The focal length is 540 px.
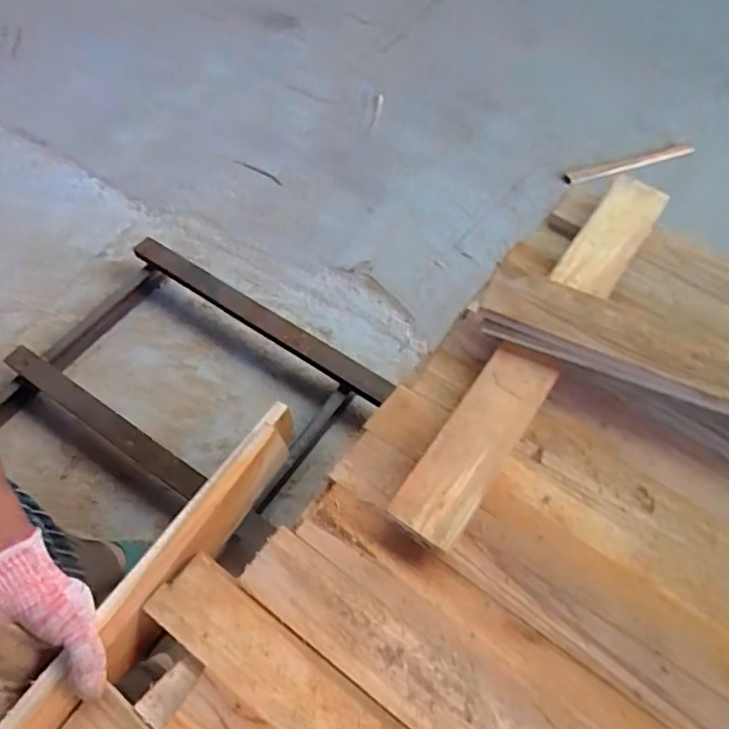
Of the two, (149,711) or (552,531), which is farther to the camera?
(552,531)

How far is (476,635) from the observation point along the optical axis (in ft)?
1.44

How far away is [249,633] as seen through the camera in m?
0.43

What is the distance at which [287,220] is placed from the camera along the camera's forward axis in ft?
5.49

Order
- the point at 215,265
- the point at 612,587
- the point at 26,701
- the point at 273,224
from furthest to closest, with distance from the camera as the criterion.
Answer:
1. the point at 273,224
2. the point at 215,265
3. the point at 612,587
4. the point at 26,701

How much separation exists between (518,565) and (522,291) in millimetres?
257

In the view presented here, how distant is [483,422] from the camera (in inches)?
19.63

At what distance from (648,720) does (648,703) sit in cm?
1.2

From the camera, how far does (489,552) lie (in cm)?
47.8

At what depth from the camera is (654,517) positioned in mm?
498

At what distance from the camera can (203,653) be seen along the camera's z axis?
41.8 cm

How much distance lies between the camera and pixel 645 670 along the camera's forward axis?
0.43 meters

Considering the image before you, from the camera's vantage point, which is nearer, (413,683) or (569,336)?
(413,683)

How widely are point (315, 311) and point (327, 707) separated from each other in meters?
1.17

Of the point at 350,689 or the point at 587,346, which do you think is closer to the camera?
the point at 350,689

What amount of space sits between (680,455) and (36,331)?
146.7 cm

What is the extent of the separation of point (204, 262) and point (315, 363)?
17.72 inches

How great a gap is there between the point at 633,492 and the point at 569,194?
14.22 inches

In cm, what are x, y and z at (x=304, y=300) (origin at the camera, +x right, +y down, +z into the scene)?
(-16.8, -17.5, 152.7)

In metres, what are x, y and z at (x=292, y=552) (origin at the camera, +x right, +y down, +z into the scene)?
(-0.064, 0.165, 0.464)

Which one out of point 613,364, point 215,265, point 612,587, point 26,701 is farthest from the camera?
point 215,265

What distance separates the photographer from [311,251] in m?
1.58

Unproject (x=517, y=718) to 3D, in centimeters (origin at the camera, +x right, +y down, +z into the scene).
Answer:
(12.0, 27.6, 40.9)
